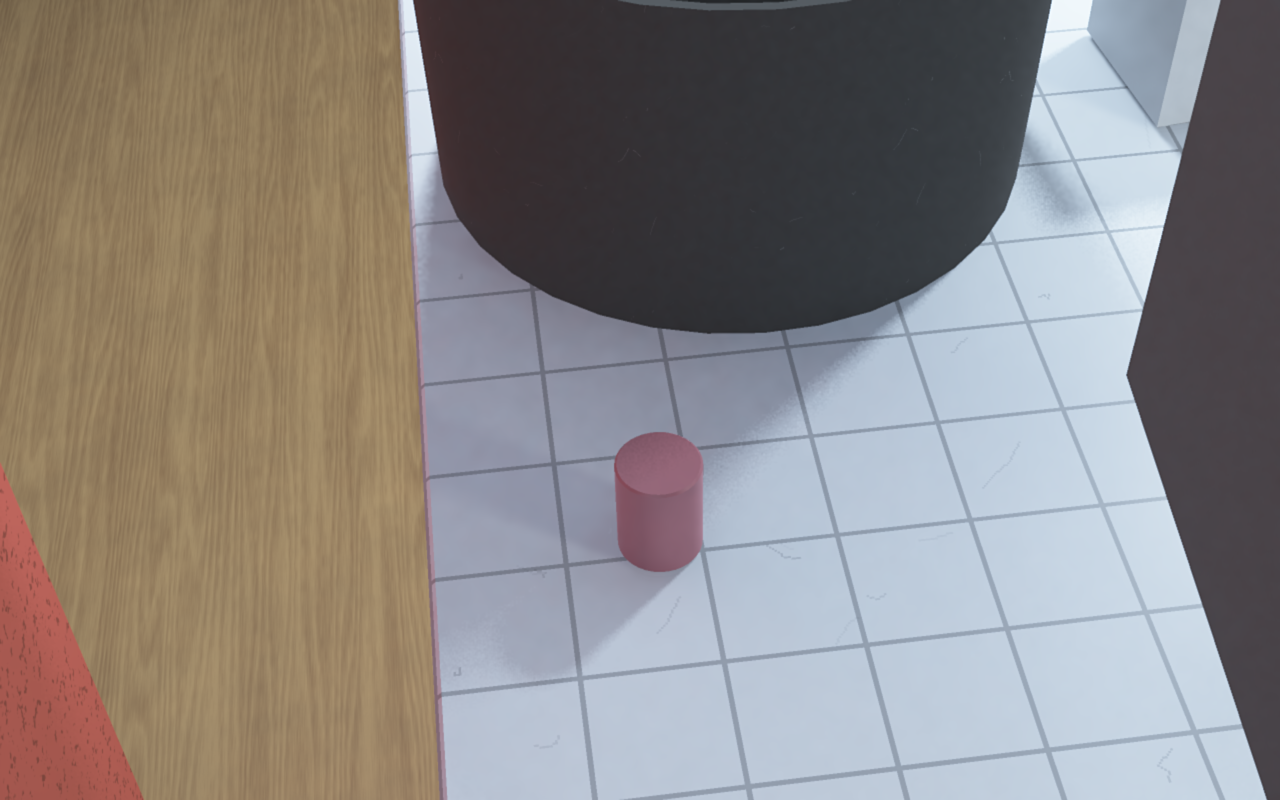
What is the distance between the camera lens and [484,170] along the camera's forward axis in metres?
0.521

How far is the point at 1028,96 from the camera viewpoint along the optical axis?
0.528 meters

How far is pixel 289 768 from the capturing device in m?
1.251

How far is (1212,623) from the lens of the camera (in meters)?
0.347

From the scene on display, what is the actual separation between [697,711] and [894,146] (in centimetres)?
16.5

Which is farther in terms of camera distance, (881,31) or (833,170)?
(833,170)

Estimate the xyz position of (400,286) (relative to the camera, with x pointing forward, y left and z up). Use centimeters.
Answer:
(160.6, 22.0, 10.4)

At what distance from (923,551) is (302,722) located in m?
0.898

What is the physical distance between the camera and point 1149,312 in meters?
0.379

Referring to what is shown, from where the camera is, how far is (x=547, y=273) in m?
0.529

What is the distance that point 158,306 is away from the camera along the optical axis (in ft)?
5.232

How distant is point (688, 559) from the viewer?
459 millimetres

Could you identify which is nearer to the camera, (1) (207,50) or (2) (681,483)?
(2) (681,483)

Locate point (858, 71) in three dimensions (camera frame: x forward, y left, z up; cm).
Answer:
(45.7, -5.7, 8.6)

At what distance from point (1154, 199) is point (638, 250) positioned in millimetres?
177

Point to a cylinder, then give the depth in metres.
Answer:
(659, 501), 0.439 metres

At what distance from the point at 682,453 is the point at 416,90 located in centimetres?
22.3

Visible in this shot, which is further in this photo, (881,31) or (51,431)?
(51,431)
